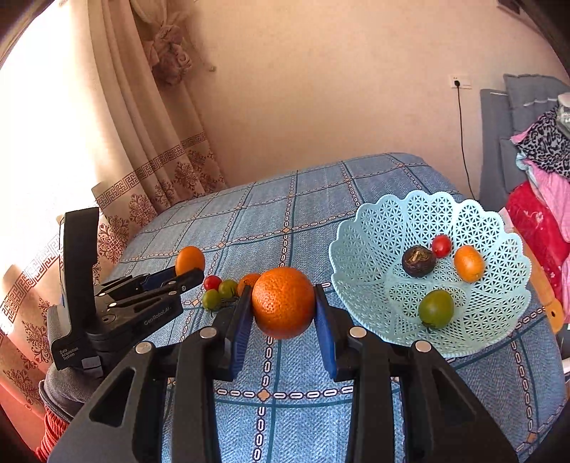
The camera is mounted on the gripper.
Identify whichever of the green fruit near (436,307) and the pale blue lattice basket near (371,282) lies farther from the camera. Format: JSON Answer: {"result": "pale blue lattice basket"}
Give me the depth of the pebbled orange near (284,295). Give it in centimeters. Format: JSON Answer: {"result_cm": 10.1}
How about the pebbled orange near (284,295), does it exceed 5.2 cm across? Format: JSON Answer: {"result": false}
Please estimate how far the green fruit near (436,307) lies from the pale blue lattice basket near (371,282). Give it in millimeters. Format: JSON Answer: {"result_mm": 80}
